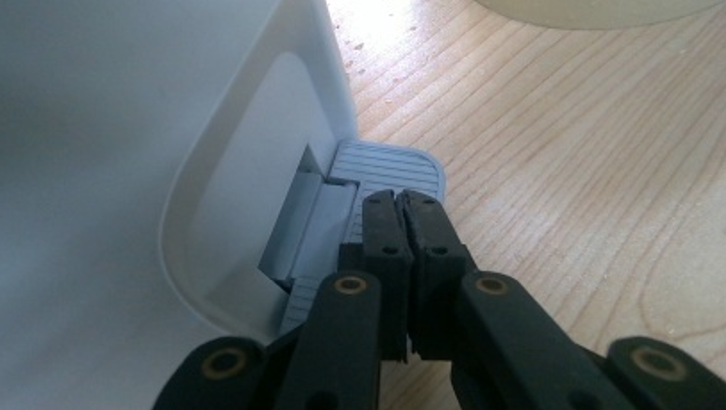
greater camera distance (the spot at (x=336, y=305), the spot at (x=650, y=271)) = The spot at (x=650, y=271)
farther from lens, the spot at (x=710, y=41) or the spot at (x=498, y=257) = The spot at (x=710, y=41)
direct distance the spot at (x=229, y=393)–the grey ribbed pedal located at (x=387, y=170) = 8.7 centimeters
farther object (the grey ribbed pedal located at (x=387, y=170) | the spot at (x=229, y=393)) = The grey ribbed pedal located at (x=387, y=170)
